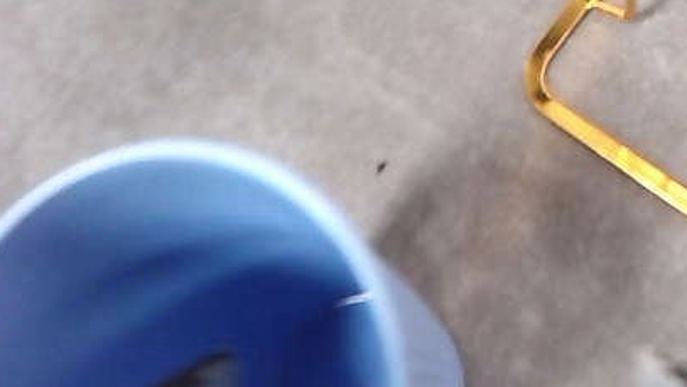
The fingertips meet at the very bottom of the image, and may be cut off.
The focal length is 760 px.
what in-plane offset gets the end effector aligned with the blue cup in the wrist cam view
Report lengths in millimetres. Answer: left by 55, then up by 14
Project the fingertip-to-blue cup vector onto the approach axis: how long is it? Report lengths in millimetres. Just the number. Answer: 21
